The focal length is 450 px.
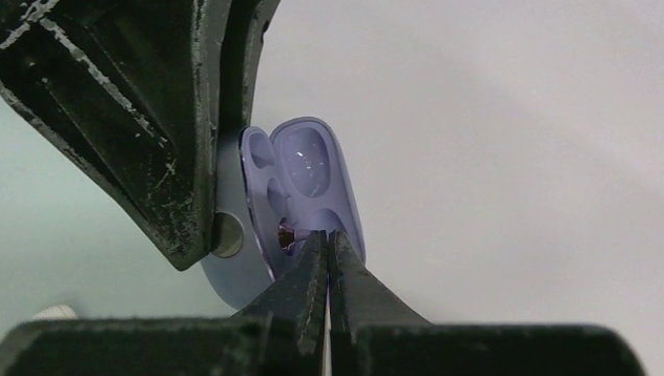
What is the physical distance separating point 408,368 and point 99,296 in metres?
0.535

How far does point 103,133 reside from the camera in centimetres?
13.6

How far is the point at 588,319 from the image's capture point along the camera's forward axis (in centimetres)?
52.3

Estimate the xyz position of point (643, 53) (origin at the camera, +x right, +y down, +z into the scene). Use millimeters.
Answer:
(358, -155, 516)

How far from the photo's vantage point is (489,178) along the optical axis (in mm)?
572

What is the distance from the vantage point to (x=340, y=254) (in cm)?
11.7

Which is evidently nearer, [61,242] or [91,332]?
[91,332]

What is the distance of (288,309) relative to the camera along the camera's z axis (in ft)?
0.271

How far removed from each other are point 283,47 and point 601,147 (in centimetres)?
46.6

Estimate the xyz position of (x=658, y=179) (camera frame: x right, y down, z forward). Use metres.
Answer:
(0.366, -0.010, 0.504)

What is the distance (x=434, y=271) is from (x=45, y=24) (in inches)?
21.42

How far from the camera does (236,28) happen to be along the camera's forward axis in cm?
15.3

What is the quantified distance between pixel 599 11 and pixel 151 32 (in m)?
0.573

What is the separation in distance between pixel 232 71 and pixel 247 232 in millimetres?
56

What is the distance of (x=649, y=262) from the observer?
0.503m

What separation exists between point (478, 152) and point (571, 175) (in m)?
0.110

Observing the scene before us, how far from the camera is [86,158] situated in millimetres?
137

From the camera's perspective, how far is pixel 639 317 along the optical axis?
503 mm

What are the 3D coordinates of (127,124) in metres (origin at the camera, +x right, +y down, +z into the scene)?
(-0.061, -0.019, 0.135)

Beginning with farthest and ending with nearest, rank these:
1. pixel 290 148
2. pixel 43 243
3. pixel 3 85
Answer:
pixel 43 243 > pixel 290 148 > pixel 3 85

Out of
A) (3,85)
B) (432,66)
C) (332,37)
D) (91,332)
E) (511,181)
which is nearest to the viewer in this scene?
(91,332)

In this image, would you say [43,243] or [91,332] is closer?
[91,332]

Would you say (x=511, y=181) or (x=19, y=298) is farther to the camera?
(x=511, y=181)
